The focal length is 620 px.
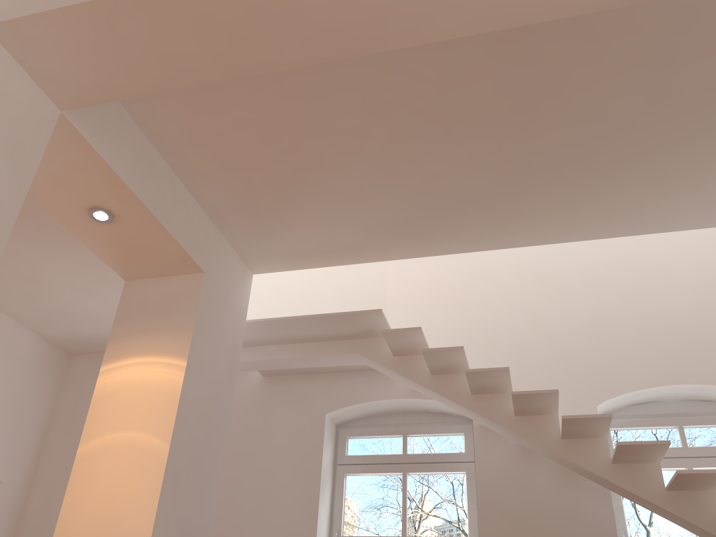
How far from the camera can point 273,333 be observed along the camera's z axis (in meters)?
5.10

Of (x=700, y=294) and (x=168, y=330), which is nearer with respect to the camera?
(x=168, y=330)

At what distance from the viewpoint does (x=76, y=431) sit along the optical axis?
20.2ft

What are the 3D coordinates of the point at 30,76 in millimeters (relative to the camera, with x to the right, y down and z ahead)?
(-1495, -876, 2830)

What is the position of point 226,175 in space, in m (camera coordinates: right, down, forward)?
(-0.85, -0.60, 3.99)

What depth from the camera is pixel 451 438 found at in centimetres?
727

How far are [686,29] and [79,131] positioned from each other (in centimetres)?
299

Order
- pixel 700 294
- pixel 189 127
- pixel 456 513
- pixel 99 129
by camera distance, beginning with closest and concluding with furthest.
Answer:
pixel 99 129, pixel 189 127, pixel 700 294, pixel 456 513

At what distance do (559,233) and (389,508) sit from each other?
414cm

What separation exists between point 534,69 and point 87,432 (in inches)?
132

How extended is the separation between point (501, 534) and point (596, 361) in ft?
5.29

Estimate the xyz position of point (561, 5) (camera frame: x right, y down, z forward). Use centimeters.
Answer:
(79, -102, 240)

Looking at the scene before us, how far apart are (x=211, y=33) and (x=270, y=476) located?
156 inches

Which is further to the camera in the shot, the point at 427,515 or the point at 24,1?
the point at 427,515

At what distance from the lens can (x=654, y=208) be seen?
4071 millimetres

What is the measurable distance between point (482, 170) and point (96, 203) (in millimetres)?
2322

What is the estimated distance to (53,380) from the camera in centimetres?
640

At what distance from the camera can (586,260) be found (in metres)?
5.69

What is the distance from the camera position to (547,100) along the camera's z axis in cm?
333

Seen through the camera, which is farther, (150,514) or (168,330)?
(168,330)

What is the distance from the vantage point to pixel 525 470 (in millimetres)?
4883

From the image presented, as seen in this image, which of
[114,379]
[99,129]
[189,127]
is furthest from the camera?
[114,379]

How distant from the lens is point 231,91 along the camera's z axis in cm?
338
